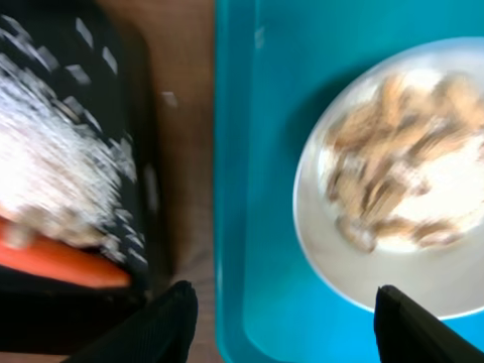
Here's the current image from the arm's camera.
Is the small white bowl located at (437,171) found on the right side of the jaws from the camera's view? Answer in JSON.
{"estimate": true}
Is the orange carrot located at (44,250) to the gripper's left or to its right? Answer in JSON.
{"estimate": "left"}
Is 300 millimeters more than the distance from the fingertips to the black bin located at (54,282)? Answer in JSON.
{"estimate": true}
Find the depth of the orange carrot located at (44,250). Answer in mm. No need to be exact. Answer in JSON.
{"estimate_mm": 186}
